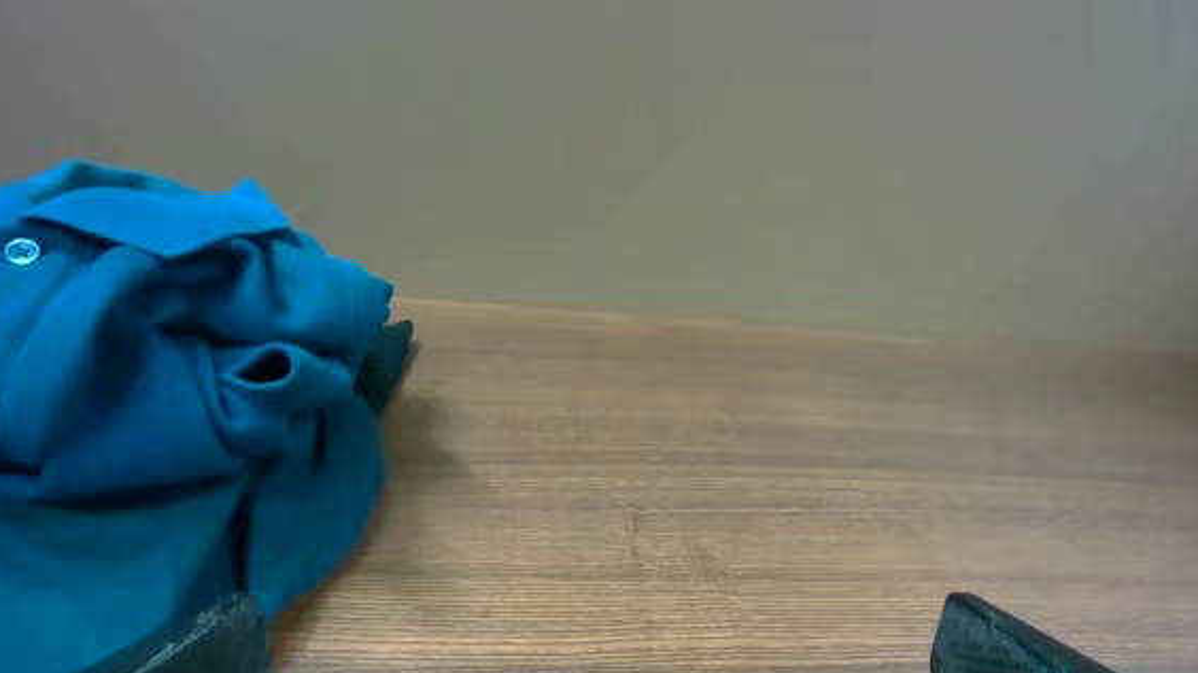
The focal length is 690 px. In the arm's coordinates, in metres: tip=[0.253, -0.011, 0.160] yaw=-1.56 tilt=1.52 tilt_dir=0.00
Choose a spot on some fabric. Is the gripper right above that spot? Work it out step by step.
Fabric: pixel (153, 466)
Spot straight below the gripper: below the picture
Offset right in the picture ≈ -0.155 m
Offset up in the picture ≈ 0.137 m
Picture right, in the arm's axes = (cos(yaw), sin(yaw)) = (cos(-1.56), sin(-1.56)) = (0.011, -1.000)
Picture up, in the arm's axes = (-sin(yaw), cos(yaw)) = (1.000, 0.011)
Move = offset right * picture right + offset up * picture up = -0.155 * (0.011, -1.000) + 0.137 * (1.000, 0.011) = (0.135, 0.157) m
Target = tip + move = (0.253, -0.011) + (0.135, 0.157) = (0.388, 0.146) m
Distance to move = sqrt(0.135^2 + 0.157^2) = 0.207 m
Lined up (within 0.02 m)? 0.207 >= 0.02, so no
